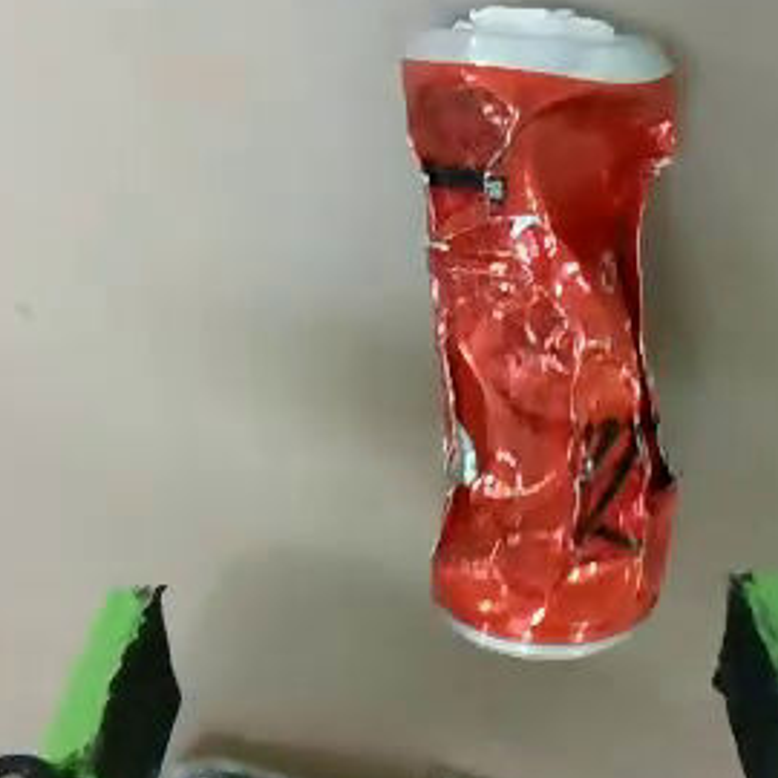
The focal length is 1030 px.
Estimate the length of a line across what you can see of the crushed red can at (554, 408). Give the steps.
Real size ≈ 12.8 cm
Endpoints: (535, 10), (566, 655)
Size in the image = √((566 - 535)² + (655 - 10)²) = 646 px
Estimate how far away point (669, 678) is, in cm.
25.9
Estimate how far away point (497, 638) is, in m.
0.20
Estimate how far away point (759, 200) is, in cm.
22.2
